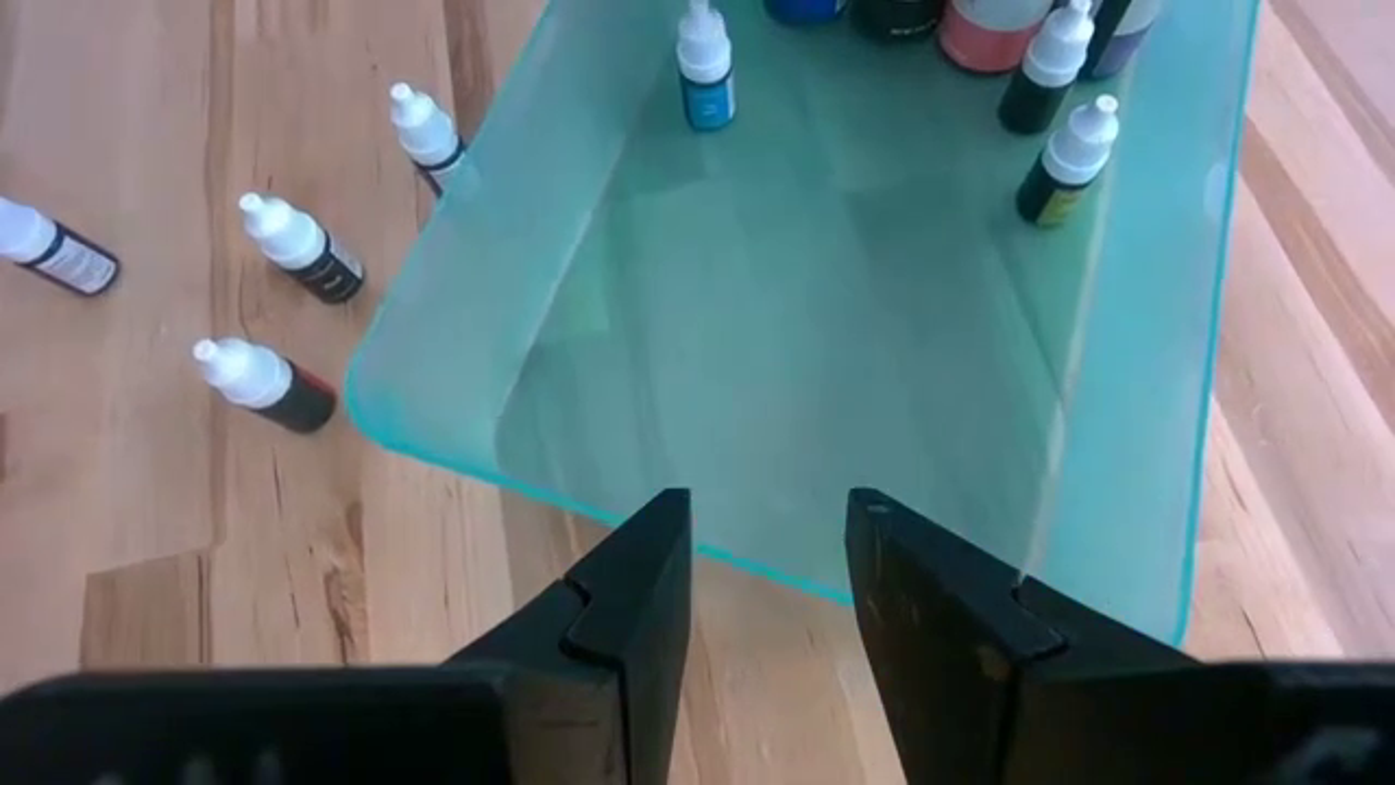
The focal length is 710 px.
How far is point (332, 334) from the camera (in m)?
0.25
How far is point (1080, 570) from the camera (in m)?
0.20
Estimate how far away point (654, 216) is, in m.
0.25
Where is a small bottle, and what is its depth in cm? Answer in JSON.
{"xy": [301, 249], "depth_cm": 22.1}
